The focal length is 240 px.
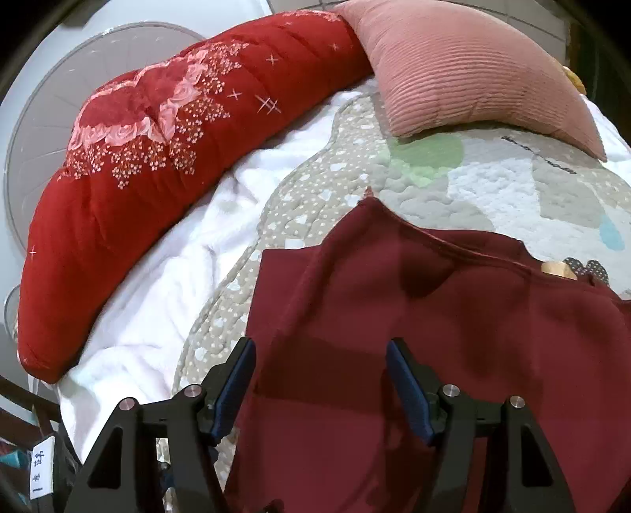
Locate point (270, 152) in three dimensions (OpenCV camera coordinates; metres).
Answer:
(-0.058, -0.154, 0.271)

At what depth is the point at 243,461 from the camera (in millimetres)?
113

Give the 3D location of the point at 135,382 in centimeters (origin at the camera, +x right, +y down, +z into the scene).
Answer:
(-18.8, 10.9, 17.9)

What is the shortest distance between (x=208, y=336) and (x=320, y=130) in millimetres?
276

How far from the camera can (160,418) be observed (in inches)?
2.38

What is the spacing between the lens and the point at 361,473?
105 mm

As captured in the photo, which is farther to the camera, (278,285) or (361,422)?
(278,285)

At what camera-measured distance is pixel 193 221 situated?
0.25 metres

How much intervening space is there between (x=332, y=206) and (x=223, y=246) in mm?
111

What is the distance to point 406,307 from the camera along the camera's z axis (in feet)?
0.46

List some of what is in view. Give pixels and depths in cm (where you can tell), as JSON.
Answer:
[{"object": "pink ribbed cushion", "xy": [465, 75]}, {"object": "garment", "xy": [414, 316], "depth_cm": 13.7}, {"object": "round white fan", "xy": [51, 118]}, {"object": "red floral padded quilt", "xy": [157, 178], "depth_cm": 20.6}]

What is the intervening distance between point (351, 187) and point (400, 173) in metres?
0.05

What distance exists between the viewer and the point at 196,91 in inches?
7.94

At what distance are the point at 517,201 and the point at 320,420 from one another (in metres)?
0.24

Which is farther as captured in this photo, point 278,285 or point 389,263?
point 278,285

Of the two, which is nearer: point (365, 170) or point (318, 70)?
point (365, 170)

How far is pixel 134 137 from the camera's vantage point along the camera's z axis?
0.18 meters

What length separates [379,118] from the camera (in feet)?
0.83
